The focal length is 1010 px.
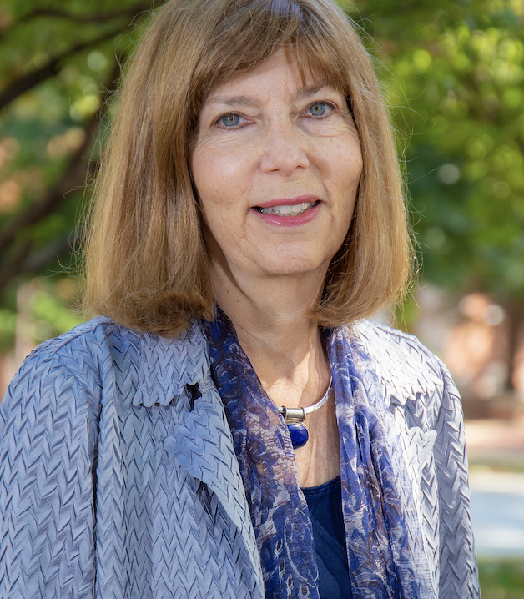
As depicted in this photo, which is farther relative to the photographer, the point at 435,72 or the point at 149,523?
the point at 435,72

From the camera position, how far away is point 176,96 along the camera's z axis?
183 centimetres

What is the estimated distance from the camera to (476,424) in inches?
1034

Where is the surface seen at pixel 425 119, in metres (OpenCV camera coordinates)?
(0.93, -1.02, 5.71)

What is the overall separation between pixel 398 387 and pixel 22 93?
284cm

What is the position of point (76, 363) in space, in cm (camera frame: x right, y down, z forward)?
(-31, 11, 169)

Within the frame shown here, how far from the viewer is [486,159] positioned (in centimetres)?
773

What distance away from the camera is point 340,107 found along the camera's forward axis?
193cm

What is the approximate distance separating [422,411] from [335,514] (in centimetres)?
35

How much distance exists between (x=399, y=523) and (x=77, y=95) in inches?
169

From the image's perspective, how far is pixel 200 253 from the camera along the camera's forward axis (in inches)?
75.5

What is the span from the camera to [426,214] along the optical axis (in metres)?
11.9

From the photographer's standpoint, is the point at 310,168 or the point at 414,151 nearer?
the point at 310,168

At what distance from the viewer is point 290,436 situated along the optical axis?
1.89m

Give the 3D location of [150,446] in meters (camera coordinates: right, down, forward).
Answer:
(-0.19, 0.25, 1.73)

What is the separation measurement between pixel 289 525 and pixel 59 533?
41 centimetres

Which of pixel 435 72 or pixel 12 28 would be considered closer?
pixel 12 28

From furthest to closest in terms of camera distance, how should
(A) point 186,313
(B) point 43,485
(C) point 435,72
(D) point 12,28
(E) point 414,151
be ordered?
(E) point 414,151, (C) point 435,72, (D) point 12,28, (A) point 186,313, (B) point 43,485

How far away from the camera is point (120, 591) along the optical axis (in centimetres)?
161

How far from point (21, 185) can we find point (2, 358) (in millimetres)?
11059

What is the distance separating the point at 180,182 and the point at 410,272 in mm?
659

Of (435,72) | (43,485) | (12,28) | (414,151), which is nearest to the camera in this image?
(43,485)

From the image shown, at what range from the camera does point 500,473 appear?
1830cm
